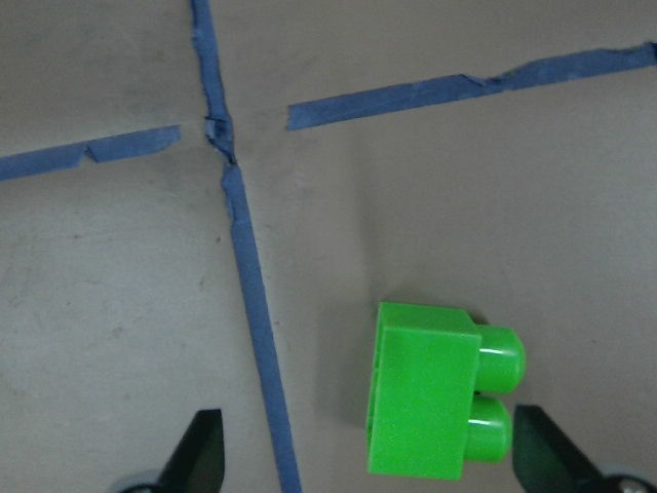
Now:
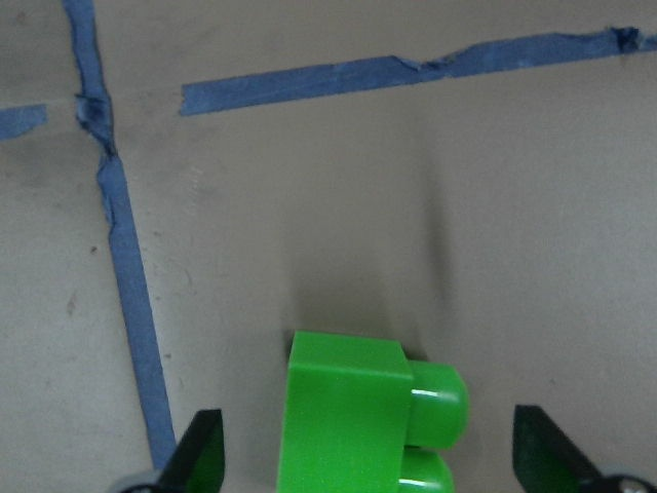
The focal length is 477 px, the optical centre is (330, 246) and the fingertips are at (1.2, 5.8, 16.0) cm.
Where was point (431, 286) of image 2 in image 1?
[493, 263]
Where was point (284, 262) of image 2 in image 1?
[372, 246]
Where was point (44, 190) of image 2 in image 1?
[179, 193]
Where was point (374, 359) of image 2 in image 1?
[447, 323]
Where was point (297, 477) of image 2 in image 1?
[389, 415]
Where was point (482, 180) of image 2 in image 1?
[536, 175]
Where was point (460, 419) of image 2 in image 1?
[517, 371]
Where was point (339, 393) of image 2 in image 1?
[422, 350]
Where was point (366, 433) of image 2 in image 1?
[443, 382]
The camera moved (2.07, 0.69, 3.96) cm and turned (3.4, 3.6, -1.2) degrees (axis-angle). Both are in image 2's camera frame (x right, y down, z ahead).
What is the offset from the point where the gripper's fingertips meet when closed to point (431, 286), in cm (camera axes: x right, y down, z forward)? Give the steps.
Match in image 1: (493, 263)
Lens distortion: small
Without the rotation = (493, 263) rotated by (-3.4, -3.6, 1.2) degrees = (460, 294)
Parallax in x = 460 − 431 = 29 px
Pixels from centre = 460 − 330 = 130 px
Depth = (focal length × move right − pixels from centre × move ahead) / parallax = (477 × 2.07 − 130 × 3.96) / 29 = (987.39 − 514.8) / 29 = 472.59 / 29 = 16.3 cm
Right of the camera = (x − centre x) × depth / focal length = (431 − 330) × 16.3 / 477 = 3.5 cm
Down from the camera = (y − centre y) × depth / focal length = (286 − 246) × 16.3 / 477 = 1.4 cm
Offset = (right, down, depth) − fingertips = (3.5, 1.4, 16.3) − (1.2, 5.8, 16.0) = (2.3, -4.4, 0.3) cm
Between the fingers? no
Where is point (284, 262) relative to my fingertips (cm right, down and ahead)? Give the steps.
Match in image 1: (372, 246)
Lens distortion: small
Without the rotation = (372, 246) rotated by (-3.4, -3.6, 1.2) degrees = (342, 275)
Parallax in x = 342 − 284 = 58 px
Pixels from centre = 342 − 330 = 12 px
Depth = (focal length × move right − pixels from centre × move ahead) / parallax = (477 × 2.07 − 12 × 3.96) / 58 = (987.39 − 47.52) / 58 = 939.87 / 58 = 16.2 cm
Right of the camera = (x − centre x) × depth / focal length = (284 − 330) × 16.2 / 477 = -1.6 cm
Down from the camera = (y − centre y) × depth / focal length = (262 − 246) × 16.2 / 477 = 0.5 cm
Offset = (right, down, depth) − fingertips = (-1.6, 0.5, 16.2) − (1.2, 5.8, 16.0) = (-2.8, -5.3, 0.2) cm
Between the fingers? no
